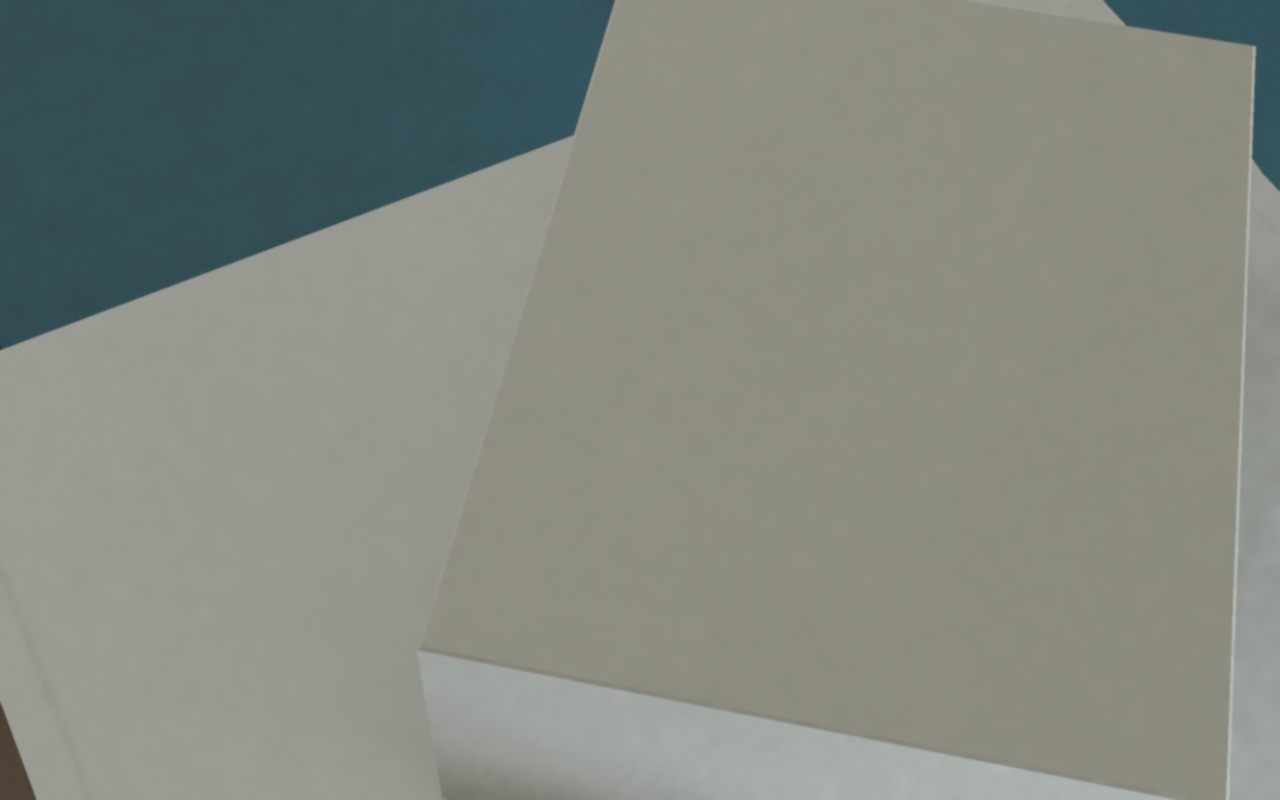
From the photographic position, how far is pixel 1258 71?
2.558 metres

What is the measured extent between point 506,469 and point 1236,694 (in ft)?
0.660

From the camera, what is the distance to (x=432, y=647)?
40.5 centimetres

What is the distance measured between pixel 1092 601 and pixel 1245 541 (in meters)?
0.122

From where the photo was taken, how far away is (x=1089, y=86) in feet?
1.640

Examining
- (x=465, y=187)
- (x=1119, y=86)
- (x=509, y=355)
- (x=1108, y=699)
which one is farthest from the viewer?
(x=465, y=187)

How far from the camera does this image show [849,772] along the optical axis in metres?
0.410

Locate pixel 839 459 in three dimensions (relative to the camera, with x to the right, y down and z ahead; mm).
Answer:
(45, 13, 433)

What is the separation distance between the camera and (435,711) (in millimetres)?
429

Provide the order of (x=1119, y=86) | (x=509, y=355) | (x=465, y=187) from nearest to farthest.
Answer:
(x=509, y=355), (x=1119, y=86), (x=465, y=187)

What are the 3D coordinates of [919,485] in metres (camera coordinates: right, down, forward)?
(0.063, 0.019, 0.429)

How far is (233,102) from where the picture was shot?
249.4cm

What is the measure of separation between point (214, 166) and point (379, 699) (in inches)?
80.19

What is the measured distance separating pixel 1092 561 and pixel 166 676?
232 mm

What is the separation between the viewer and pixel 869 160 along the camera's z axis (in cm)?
48.4

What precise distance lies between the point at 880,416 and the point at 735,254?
5.7 centimetres

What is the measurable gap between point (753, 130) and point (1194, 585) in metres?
0.160

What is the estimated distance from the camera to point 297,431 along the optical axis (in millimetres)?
531

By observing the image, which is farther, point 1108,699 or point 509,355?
point 509,355

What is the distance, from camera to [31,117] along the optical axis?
247.3 cm

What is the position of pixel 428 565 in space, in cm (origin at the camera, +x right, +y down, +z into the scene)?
(-5.6, 4.4, 50.7)

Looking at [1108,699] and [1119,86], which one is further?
[1119,86]
